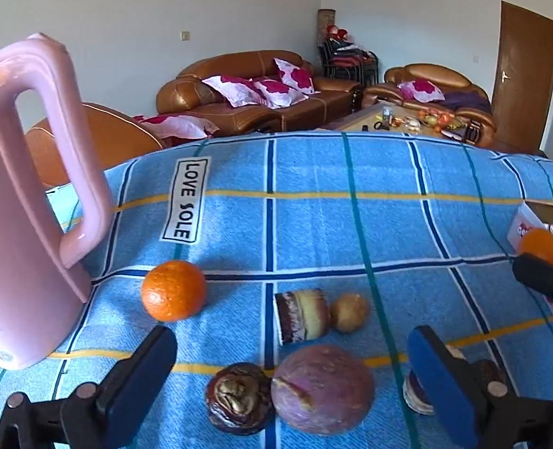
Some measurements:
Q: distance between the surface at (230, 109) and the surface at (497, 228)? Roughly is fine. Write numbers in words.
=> One hundred ninety-four centimetres
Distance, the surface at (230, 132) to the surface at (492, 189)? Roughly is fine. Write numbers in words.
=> One hundred sixty-four centimetres
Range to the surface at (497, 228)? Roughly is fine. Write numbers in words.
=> Twenty-six centimetres
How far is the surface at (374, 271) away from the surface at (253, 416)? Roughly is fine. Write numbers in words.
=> Fifteen centimetres
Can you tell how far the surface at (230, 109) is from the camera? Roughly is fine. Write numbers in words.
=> One hundred ninety-two centimetres
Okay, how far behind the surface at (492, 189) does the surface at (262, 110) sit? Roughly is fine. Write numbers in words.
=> One hundred sixty-seven centimetres
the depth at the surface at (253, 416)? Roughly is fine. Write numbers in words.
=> Twelve centimetres
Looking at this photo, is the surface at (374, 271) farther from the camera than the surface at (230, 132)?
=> No
